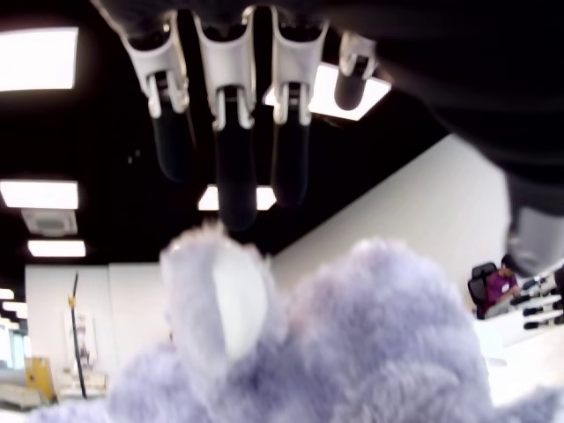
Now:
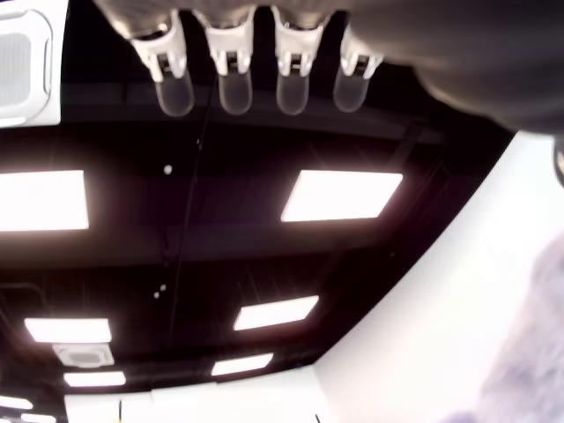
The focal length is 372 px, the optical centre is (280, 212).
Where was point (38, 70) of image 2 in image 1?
out of view
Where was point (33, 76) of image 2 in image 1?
out of view
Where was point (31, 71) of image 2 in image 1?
out of view
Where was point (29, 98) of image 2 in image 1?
out of view
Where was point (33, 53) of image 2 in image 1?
out of view
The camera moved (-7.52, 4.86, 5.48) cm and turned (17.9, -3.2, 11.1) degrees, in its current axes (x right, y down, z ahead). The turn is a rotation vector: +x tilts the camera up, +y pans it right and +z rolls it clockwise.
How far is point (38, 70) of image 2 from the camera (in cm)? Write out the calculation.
Match in image 1: out of view, so can't triangulate
Estimated depth ≈ 157.2 cm
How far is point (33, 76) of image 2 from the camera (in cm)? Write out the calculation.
Match in image 1: out of view, so can't triangulate
Estimated depth ≈ 157.9 cm
